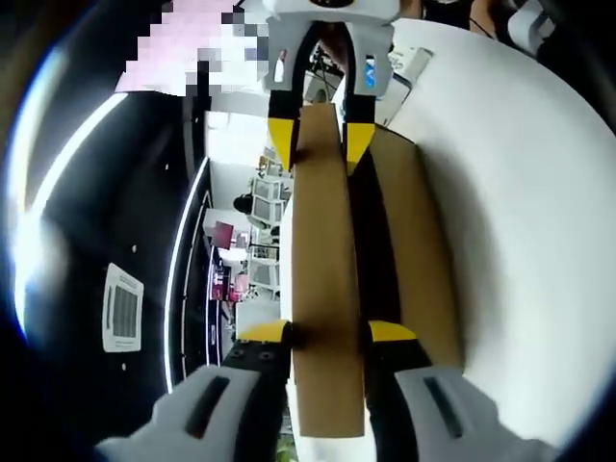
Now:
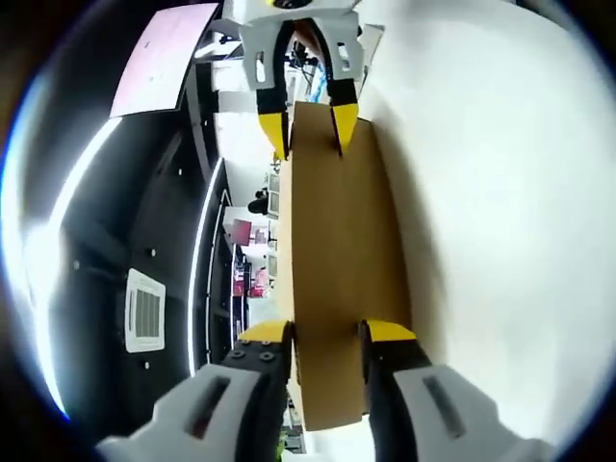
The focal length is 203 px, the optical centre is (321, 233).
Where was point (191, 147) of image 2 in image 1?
[179, 144]
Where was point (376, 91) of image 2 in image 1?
[421, 112]
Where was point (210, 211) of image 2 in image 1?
[191, 211]
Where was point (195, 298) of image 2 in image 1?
[173, 300]
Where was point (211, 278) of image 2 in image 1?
[188, 280]
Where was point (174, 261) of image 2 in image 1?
[153, 259]
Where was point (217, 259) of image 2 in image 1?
[194, 261]
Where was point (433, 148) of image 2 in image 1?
[482, 166]
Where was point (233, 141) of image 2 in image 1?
[221, 142]
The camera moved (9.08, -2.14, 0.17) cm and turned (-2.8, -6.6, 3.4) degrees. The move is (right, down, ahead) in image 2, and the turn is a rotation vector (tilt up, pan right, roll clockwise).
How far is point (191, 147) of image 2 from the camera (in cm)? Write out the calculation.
Same point in image 1: (179, 144)
Lens distortion: too large to triangulate
Depth ≈ 344.7 cm
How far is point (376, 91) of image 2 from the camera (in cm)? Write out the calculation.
Same point in image 1: (421, 112)
Lens distortion: too large to triangulate
Depth ≈ 19.7 cm
